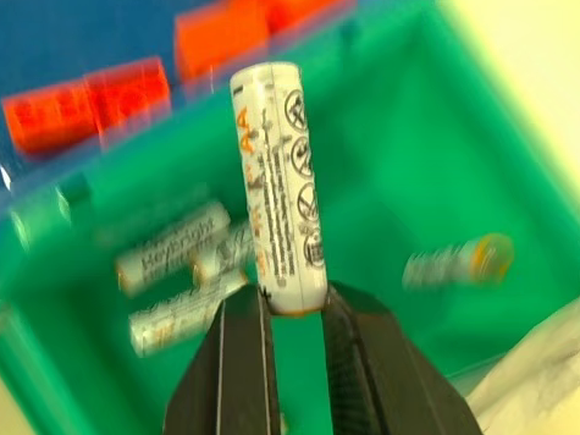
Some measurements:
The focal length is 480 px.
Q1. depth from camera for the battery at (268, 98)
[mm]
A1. 87 mm

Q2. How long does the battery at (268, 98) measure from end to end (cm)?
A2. 5 cm

